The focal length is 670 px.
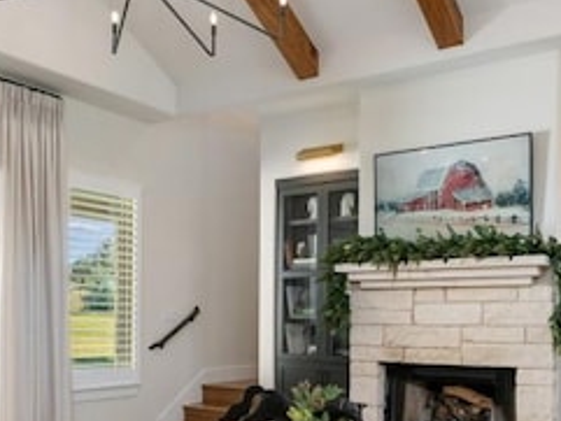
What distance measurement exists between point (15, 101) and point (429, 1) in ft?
10.0

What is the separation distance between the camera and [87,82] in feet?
18.3

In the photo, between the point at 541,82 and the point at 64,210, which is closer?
the point at 541,82

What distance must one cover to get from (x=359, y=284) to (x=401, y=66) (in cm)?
160

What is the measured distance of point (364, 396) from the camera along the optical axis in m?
4.89

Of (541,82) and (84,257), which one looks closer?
(541,82)

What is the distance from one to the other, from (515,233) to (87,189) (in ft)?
11.6

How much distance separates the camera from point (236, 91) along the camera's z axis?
5891 millimetres

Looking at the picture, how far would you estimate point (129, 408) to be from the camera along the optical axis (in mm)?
5966

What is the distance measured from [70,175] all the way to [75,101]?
2.01ft

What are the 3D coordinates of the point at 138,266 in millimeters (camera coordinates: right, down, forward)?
(-1223, 534, 6227)

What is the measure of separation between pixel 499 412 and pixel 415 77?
252cm

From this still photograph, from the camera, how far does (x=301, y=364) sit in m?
5.71

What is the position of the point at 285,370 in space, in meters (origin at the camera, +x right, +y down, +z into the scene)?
(0.05, 1.42, 5.80)

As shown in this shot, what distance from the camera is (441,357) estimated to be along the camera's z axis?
4.55m

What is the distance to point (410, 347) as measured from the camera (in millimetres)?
4713

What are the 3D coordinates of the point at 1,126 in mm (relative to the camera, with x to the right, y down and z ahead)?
(-1932, -540, 5293)

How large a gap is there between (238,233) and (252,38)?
2.30m

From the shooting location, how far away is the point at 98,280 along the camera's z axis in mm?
5972

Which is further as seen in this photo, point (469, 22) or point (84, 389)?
point (84, 389)

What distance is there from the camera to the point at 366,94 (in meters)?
5.36
